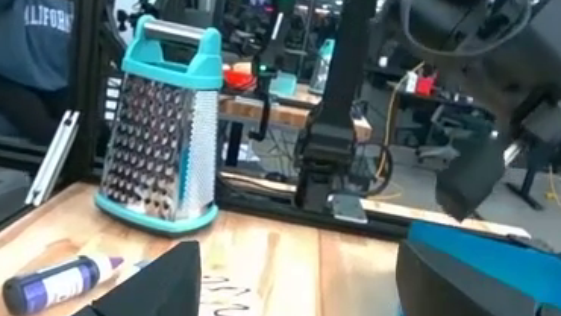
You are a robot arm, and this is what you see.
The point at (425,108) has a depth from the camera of 193 inches.
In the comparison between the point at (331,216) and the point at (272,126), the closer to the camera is the point at (331,216).
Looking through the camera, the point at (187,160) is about 24 inches away.
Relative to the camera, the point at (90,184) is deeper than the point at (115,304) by 26 inches.
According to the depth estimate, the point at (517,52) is 11 inches from the camera.
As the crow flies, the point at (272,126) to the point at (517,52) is 57 inches.
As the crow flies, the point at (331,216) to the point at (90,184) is 14 inches.
